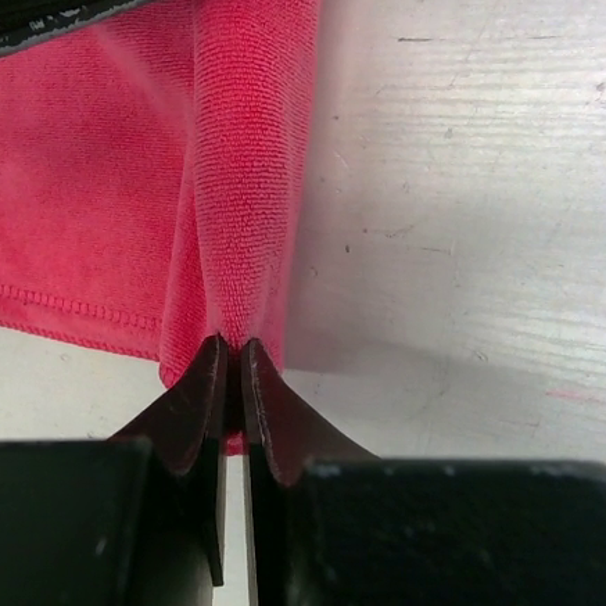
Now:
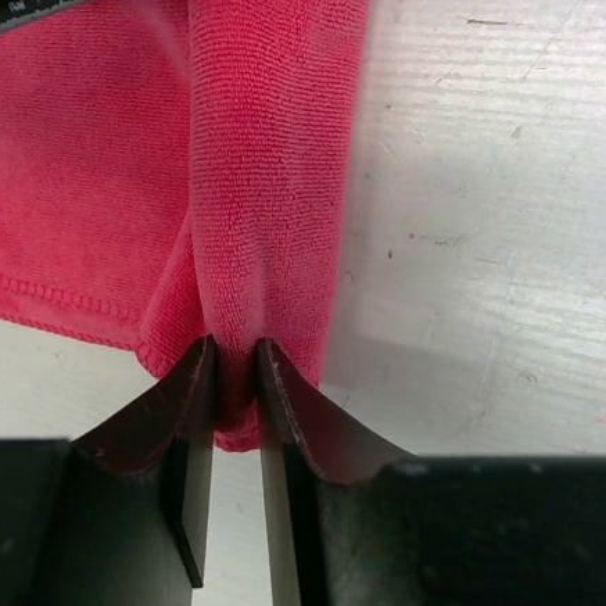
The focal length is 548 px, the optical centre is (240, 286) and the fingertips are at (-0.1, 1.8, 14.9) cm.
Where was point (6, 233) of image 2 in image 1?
[15, 249]
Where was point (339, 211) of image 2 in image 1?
[300, 213]
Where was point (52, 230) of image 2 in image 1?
[54, 245]
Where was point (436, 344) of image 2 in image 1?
[395, 329]
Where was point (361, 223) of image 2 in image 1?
[320, 222]
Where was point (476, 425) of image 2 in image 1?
[436, 403]
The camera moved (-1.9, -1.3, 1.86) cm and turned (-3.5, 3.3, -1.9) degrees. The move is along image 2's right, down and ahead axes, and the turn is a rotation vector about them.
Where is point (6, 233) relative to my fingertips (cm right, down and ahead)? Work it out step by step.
Match in image 1: (15, 249)
Lens distortion: small
With the camera's turn undone = (15, 249) rotated by (3.5, -3.3, 1.9) degrees = (-22, 206)
Parallax in x = -22 - 6 = -28 px
Pixels from centre = -22 - 240 = -262 px
Depth = (focal length * move right - pixels from centre * move ahead) / parallax = (548 * (-1.9) - (-262) * 1.86) / (-28) = (-1041.2 - (-487.32)) / (-28) = -553.88 / (-28) = 19.8 cm
Right of the camera = (x - centre x) * depth / focal length = (6 - 240) * 19.8 / 548 = -8.5 cm
Down from the camera = (y - centre y) * depth / focal length = (233 - 286) * 19.8 / 548 = -1.9 cm
From the fingertips = (right, down, depth) - fingertips = (-8.5, -1.9, 19.8) - (-0.1, 1.8, 14.9) = (-8.4, -3.7, 4.9) cm
Is that point where the fingertips would close? no
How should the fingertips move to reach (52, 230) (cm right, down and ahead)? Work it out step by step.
Match in image 1: (54, 245)
Lens distortion: small
With the camera's turn undone = (54, 245) rotated by (3.5, -3.3, 1.9) degrees = (19, 203)
Parallax in x = 19 - 52 = -33 px
Pixels from centre = 19 - 240 = -221 px
Depth = (focal length * move right - pixels from centre * move ahead) / parallax = (548 * (-1.9) - (-221) * 1.86) / (-33) = (-1041.2 - (-411.06)) / (-33) = -630.14 / (-33) = 19.1 cm
Right of the camera = (x - centre x) * depth / focal length = (52 - 240) * 19.1 / 548 = -6.6 cm
Down from the camera = (y - centre y) * depth / focal length = (230 - 286) * 19.1 / 548 = -2.0 cm
From the fingertips = (right, down, depth) - fingertips = (-6.6, -2.0, 19.1) - (-0.1, 1.8, 14.9) = (-6.5, -3.8, 4.2) cm
Is that point where the fingertips would close? no
